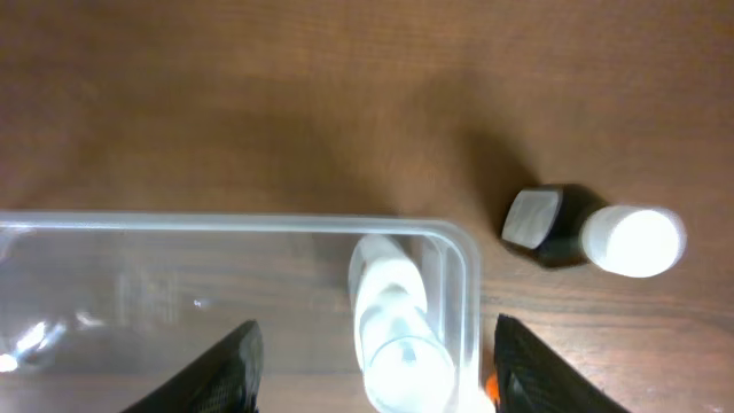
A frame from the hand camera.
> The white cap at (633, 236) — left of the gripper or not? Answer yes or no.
No
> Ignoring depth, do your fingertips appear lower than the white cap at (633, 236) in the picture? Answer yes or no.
Yes.
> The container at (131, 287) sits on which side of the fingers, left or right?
The side of the gripper that the container at (131, 287) is on is the left.
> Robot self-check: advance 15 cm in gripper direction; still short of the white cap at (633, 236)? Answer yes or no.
No
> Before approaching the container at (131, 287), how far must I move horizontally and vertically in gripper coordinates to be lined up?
In the end effector's frame, pointing the fingers straight at the container at (131, 287) calls for a shift of 165 mm left and 90 mm down.
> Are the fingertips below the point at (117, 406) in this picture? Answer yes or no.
No.
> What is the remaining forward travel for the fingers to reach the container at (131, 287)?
For the fingertips to be even with the container at (131, 287), the arm must advance 140 mm.
